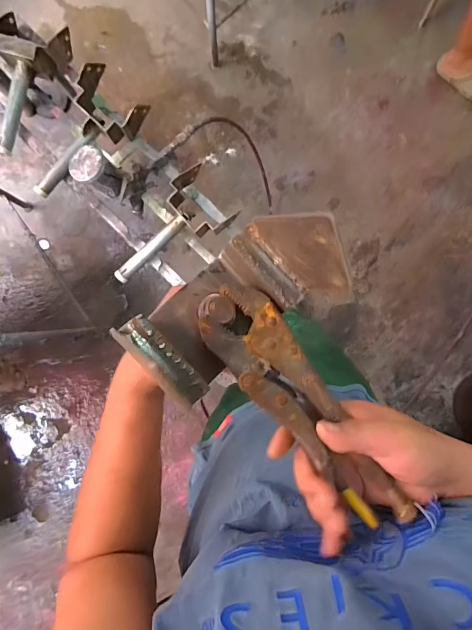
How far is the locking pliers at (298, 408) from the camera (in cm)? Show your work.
Edges: (213, 292), (400, 522)
Actual span across the line of sight ≈ 23.4 cm
Apparent span = √((400 - 213)² + (522 - 292)²) = 296 px
Focal length ≈ 370 px
Depth = focal length · actual span / apparent span = 370 · 23.4 / 296 = 29.2 cm
